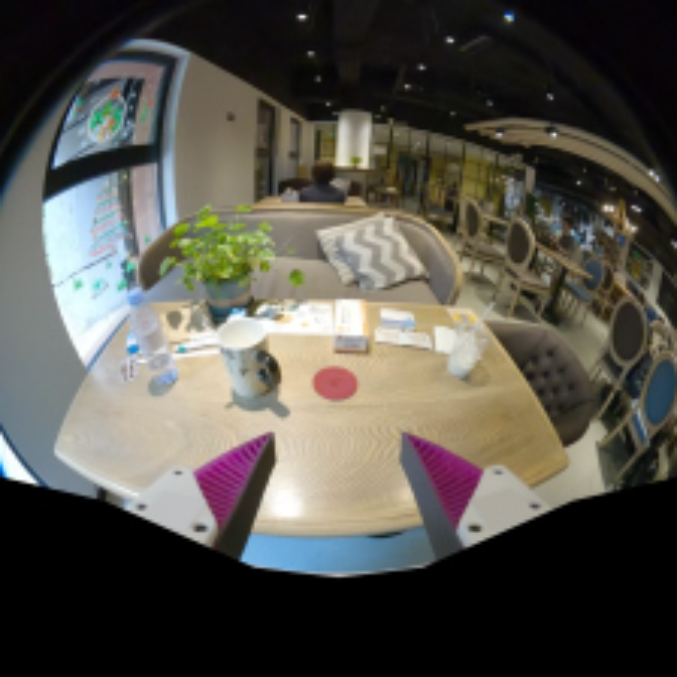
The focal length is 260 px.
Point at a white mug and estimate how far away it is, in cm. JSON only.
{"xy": [252, 370], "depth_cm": 42.9}
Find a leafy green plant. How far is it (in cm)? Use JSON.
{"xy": [216, 252], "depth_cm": 56.7}
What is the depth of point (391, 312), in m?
0.709
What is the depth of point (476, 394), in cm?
51.4
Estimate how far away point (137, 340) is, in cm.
38.9
